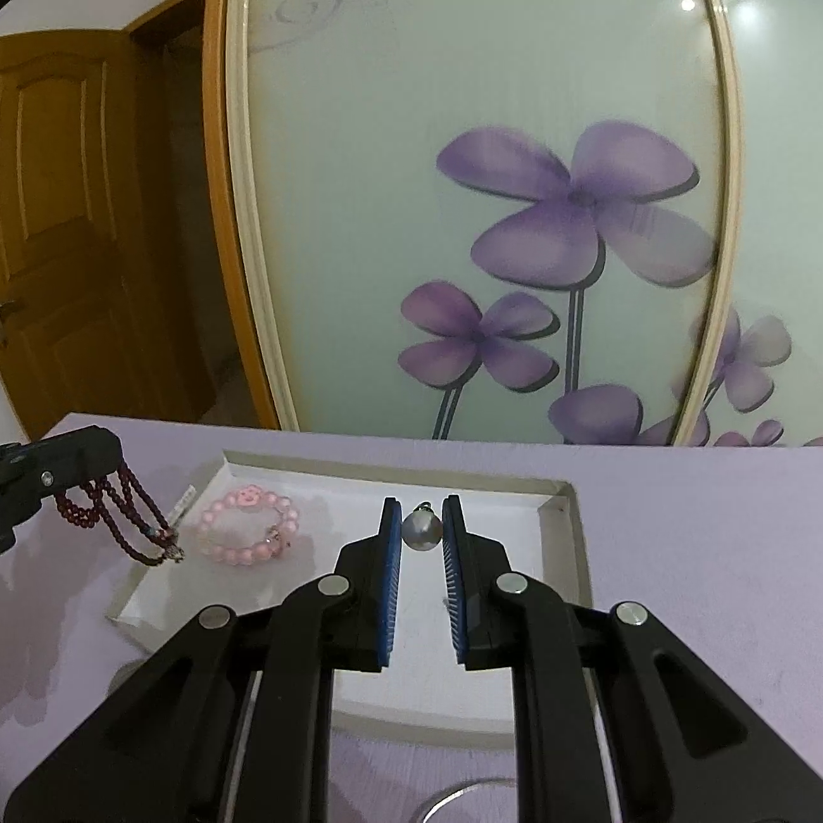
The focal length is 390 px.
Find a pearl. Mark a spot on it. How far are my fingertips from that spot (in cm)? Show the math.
Where the fingertips would meet: at (425, 518), depth: about 12.9 cm
Pearl: at (421, 530), depth: about 11.8 cm
Ahead = object depth - fingertip depth = 11.8 - 12.9 = -1.1 cm
Right of the fingertips: about -0.1 cm
Down from the fingertips: about 0.0 cm
Total distance = sqrt(ahead^2 + right^2 + down^2) = sqrt((-1.1)^2 + (-0.1)^2 + 0.0^2) = 1.1 cm
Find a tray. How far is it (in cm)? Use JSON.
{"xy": [574, 526], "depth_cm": 24.1}
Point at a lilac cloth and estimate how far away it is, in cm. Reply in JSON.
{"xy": [740, 539], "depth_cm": 22.5}
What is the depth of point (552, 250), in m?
0.55
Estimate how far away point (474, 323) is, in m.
0.63
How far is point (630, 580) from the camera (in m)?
0.22
